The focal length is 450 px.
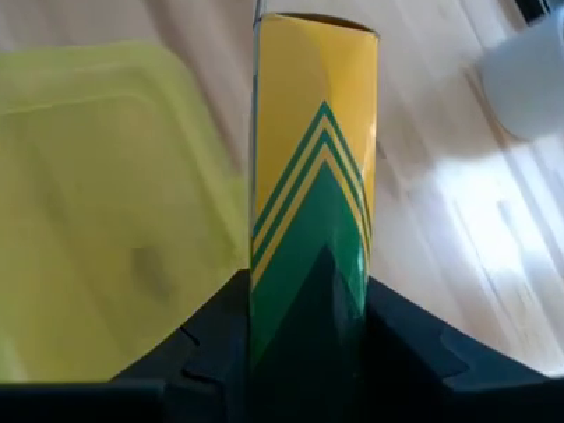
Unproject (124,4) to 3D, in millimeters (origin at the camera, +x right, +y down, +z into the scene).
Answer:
(-95, -125, 268)

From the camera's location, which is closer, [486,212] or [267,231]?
[267,231]

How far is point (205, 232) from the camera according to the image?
259mm

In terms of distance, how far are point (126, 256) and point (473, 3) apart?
0.424 meters

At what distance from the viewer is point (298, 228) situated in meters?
0.076

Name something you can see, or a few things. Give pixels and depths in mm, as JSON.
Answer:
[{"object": "green-and-yellow crayon box", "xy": [312, 168], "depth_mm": 76}]

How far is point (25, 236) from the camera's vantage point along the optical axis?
0.212 m

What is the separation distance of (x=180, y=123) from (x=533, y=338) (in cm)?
33.0

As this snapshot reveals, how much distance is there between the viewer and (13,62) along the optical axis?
0.739ft

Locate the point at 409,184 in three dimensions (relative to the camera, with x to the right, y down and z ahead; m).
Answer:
(0.098, -0.020, 0.353)

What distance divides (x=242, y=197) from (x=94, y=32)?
0.417ft

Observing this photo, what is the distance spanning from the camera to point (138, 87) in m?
0.259

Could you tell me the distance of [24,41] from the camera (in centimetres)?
23.3

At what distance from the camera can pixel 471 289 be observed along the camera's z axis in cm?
35.8

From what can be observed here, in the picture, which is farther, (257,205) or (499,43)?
(499,43)

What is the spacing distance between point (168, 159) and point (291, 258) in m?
0.197

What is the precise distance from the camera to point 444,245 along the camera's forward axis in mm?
355

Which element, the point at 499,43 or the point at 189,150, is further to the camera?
the point at 499,43
